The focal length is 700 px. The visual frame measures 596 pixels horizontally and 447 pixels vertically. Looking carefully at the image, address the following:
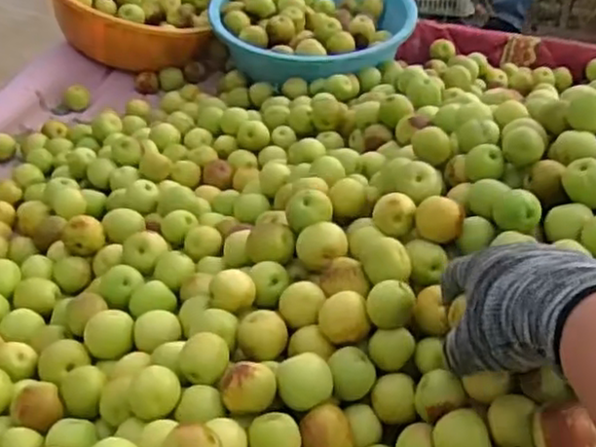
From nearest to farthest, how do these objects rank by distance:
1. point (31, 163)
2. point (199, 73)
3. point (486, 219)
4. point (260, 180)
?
point (486, 219)
point (260, 180)
point (31, 163)
point (199, 73)

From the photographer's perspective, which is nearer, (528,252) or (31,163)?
(528,252)

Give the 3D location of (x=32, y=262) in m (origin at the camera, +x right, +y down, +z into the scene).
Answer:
(-0.221, 0.032, 0.595)

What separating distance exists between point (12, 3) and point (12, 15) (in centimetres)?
11.4

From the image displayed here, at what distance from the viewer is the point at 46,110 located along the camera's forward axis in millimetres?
903

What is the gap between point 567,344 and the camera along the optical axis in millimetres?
307

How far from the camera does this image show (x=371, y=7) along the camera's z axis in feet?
3.27

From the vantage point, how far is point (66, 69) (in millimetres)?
942

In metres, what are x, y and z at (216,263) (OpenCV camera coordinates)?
(-0.066, 0.033, 0.578)

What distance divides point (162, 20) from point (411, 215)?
591 mm

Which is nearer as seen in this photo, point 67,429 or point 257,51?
point 67,429

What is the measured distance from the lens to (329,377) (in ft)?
1.45

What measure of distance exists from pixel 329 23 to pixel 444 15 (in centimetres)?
173.7

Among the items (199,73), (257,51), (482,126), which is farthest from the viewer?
(199,73)

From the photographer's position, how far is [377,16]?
1003 mm

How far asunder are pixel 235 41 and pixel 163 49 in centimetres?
12.7

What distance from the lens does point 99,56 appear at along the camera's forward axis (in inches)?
36.87

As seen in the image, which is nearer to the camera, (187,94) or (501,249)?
(501,249)

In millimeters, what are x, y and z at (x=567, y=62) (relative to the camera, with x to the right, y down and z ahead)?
(390, -233, 1002)

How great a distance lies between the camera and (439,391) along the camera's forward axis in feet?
1.40

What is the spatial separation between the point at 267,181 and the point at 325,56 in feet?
0.91

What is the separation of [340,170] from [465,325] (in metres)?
0.26

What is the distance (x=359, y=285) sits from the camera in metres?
0.48
